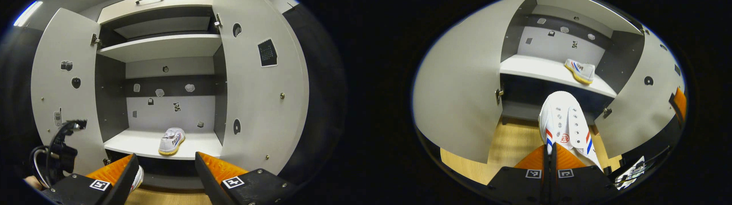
- distance camera to the point at x=143, y=146: 444 mm
- distance camera to the point at x=215, y=91: 588 mm
- distance camera to the shelved shoe @ x=171, y=141: 411 mm
- distance camera to the point at x=95, y=122: 366 mm
- distance camera to the point at x=83, y=64: 290 mm
- distance camera to the point at x=115, y=135: 517 mm
- viewer distance to the point at x=185, y=185: 430 mm
- range to the point at x=191, y=35: 346 mm
